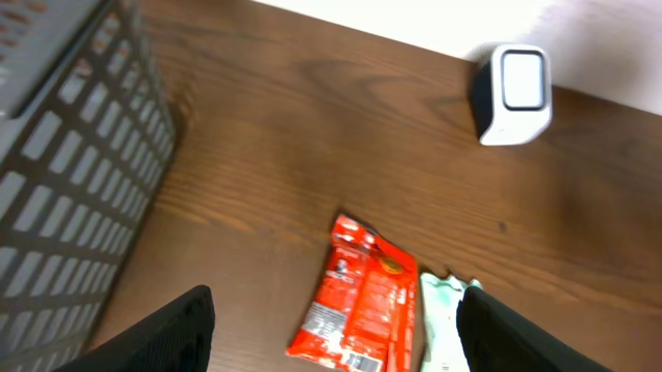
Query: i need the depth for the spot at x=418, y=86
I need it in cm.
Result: 51.9 centimetres
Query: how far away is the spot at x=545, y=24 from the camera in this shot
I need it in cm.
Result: 47.3 centimetres
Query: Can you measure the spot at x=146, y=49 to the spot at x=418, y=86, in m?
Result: 0.384 metres
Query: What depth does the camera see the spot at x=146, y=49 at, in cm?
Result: 25.5 centimetres
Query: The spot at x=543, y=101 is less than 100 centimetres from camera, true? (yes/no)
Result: yes
